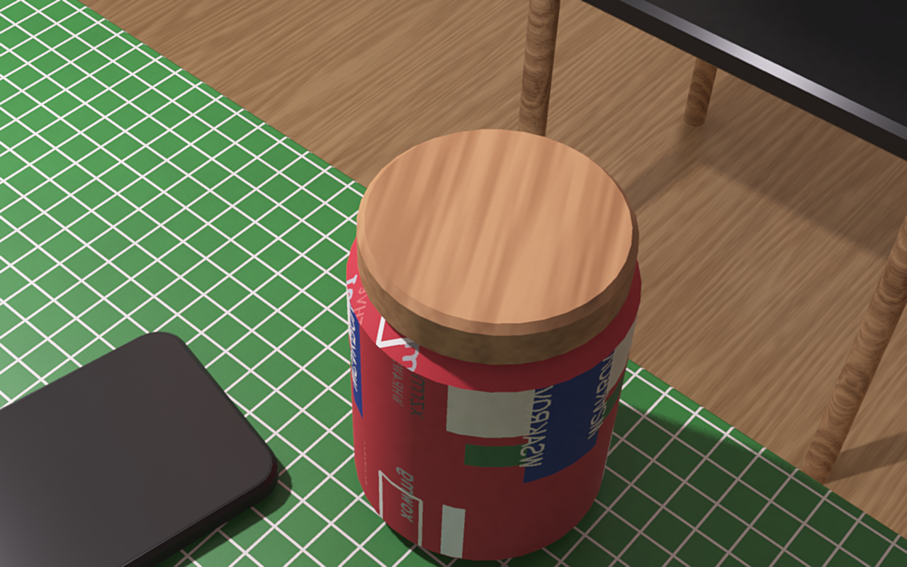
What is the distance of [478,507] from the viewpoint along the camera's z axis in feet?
1.17

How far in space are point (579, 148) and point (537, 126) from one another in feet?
1.21

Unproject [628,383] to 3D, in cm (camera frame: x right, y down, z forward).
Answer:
(5.7, 3.3, 42.9)

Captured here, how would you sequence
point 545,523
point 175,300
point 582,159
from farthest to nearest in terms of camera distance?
point 175,300 → point 545,523 → point 582,159

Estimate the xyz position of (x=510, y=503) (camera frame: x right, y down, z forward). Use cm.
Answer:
(1.5, 5.9, 35.6)

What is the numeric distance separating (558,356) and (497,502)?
5.6cm

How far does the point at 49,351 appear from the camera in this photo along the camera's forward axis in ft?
1.41

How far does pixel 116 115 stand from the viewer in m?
0.51

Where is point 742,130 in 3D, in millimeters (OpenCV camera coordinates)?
(367, -195, 1677)

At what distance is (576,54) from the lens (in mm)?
1767

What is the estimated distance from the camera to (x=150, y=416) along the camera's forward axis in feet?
1.33

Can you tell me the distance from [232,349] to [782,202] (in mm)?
1259

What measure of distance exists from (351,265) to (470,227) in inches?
1.40

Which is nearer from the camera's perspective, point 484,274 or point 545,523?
point 484,274

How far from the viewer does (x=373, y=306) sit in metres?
0.33

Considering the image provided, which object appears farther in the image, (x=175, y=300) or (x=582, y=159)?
(x=175, y=300)

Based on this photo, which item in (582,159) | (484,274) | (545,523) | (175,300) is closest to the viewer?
(484,274)

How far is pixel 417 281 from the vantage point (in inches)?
12.31

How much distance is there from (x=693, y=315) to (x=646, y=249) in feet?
0.35

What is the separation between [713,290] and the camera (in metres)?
1.50

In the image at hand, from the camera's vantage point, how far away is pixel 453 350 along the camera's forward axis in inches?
12.30

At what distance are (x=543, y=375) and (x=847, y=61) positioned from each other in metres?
0.81

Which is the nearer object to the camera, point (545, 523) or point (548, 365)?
point (548, 365)
